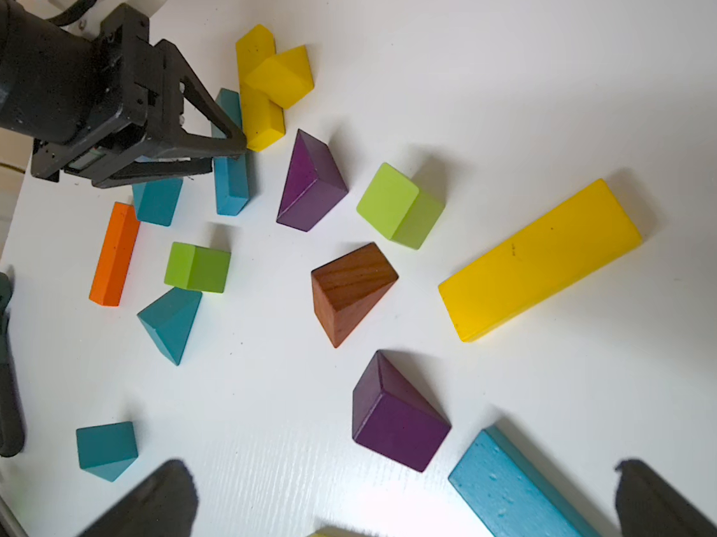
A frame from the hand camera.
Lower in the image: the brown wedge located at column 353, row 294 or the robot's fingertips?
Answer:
the robot's fingertips
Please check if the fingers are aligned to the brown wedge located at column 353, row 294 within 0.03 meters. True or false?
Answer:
false
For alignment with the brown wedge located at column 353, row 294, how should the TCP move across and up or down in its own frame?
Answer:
left 2.6 centimeters, then down 3.9 centimeters
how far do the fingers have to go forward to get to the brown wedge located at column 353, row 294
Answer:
13.5 centimeters
